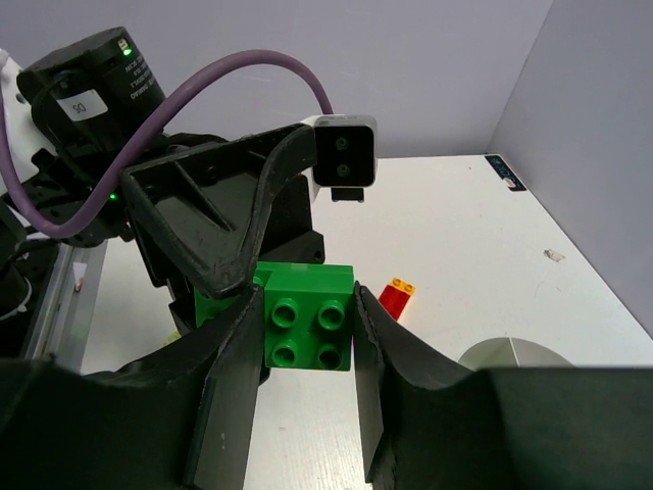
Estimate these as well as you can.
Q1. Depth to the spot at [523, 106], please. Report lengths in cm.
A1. Roughly 73 cm from the viewpoint.

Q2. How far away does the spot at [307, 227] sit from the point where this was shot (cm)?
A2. Depth: 26 cm.

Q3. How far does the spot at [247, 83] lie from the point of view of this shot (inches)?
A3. Roughly 25 in from the viewpoint.

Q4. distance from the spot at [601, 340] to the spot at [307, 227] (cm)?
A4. Just about 47 cm.

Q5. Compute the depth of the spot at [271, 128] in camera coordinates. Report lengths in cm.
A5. The spot at [271, 128] sits about 70 cm away.

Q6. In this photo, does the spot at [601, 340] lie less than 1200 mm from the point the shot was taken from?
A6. Yes.

